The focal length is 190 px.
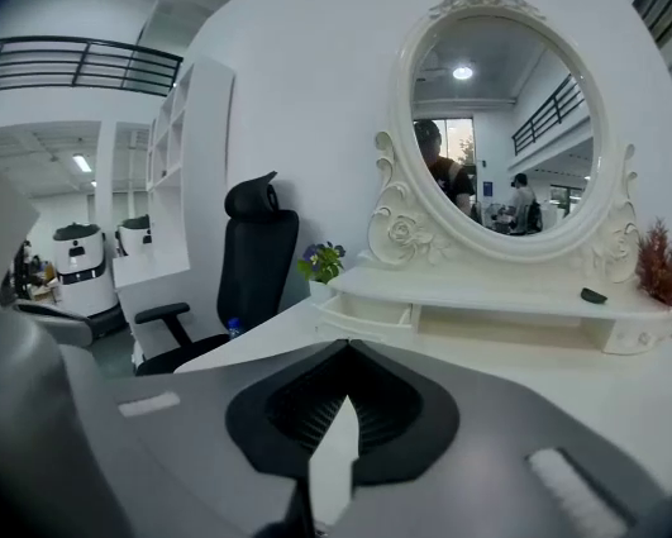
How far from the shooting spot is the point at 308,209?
2.096 ft

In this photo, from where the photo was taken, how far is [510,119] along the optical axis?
9.30 inches

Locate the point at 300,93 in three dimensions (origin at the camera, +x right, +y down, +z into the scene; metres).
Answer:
(-0.145, -0.637, 0.534)

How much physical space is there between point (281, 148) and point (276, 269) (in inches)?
18.30

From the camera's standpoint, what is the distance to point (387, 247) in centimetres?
42.4

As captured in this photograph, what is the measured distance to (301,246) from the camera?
0.689 meters

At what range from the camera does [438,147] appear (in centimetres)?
32.6

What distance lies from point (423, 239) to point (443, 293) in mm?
128

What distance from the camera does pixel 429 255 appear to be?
15.01 inches

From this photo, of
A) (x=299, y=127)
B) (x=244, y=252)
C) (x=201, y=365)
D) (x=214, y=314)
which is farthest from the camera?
(x=214, y=314)

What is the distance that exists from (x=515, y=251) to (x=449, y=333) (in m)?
0.207

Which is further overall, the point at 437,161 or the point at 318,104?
the point at 318,104

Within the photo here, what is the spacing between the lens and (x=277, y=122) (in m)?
0.626

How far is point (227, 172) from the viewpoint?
89.7 cm

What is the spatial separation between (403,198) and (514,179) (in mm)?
248

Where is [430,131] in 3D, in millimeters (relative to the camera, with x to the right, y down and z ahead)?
(203, -298, 323)

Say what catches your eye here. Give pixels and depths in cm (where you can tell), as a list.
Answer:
- small drawer (362, 314)
- low shelf (508, 295): 26.9 cm
- white table (659, 398)
- red dried sprig (667, 262)
- flower pot (322, 262): 45.0 cm
- black chair (255, 260): 65.6 cm

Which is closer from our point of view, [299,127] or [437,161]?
[437,161]
